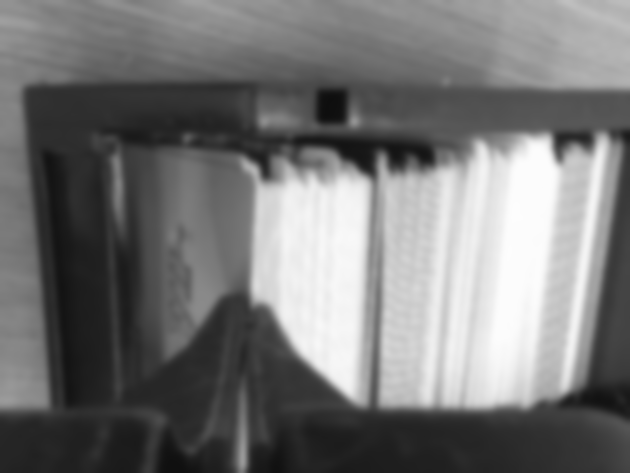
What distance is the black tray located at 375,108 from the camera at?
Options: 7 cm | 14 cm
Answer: 14 cm
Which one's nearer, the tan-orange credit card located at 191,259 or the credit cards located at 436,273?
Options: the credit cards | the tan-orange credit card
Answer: the tan-orange credit card
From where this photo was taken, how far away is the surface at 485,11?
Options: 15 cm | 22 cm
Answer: 22 cm
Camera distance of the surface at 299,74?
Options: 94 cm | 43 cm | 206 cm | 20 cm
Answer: 20 cm
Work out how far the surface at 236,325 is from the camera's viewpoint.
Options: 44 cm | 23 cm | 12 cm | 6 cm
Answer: 12 cm
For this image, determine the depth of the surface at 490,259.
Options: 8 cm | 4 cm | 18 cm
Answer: 18 cm
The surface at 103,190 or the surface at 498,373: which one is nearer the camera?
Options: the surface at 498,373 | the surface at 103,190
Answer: the surface at 103,190
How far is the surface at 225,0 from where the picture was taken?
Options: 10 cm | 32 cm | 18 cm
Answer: 18 cm
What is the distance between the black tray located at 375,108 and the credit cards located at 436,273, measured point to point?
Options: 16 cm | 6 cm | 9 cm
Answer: 6 cm
